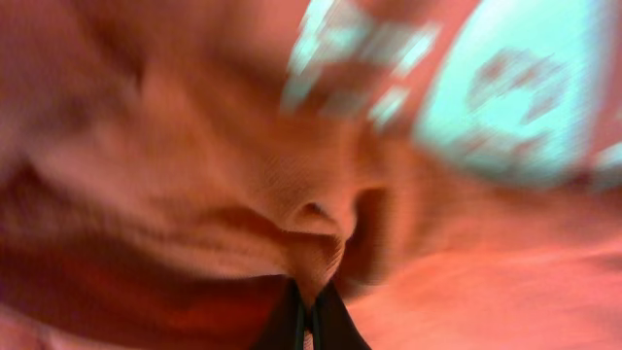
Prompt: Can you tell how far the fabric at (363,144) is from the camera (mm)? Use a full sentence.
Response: In camera coordinates, the fabric at (363,144) has a depth of 110 mm.

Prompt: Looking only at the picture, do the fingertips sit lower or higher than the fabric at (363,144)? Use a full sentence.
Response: The fingertips are lower in the picture.

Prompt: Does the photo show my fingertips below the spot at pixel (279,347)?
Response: No.

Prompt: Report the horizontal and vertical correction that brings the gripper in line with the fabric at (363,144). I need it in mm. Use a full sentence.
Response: Aiming the tool tip at the fabric at (363,144) without moving forward requires 19 mm right and 33 mm up.

